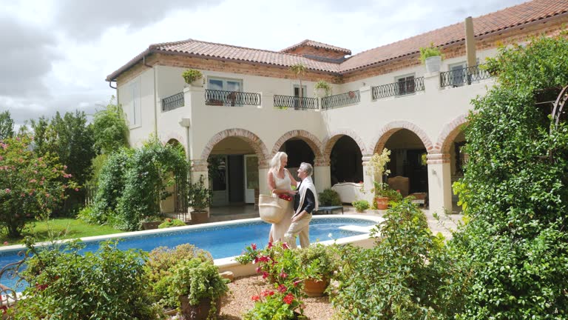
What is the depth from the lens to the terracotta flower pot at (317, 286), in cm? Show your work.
Opposite edges: (303, 284), (328, 284)
Physical size parallel to the image plane ≈ 36.0 cm
Size in pixels = 328 − 303 = 25 px
Focal length ≈ 400 px
Distance from the camera = focal length × physical size / size in pixels = 400 × 36.0 / 25 = 576.0 cm
